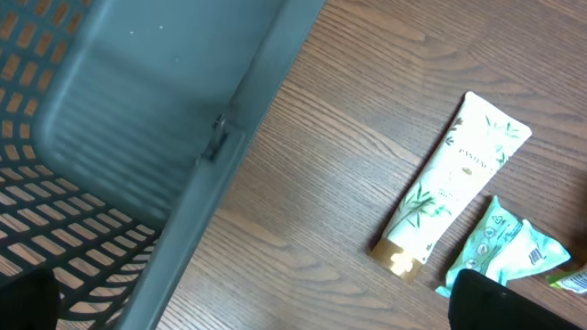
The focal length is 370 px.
[request] Give the along-axis distance from the fingertip plane to the basket at (x=81, y=83). Roughly is fine.
[reply] 387 mm
[request] Looking down from my wrist, is the packet at (x=510, y=250) off to my left? Write 1 for yes and 0 for no.
[reply] 0
[request] Distance from the jaw tips to the tube at (x=487, y=135) along the approach axis? Roughly is fine.
[reply] 292 mm
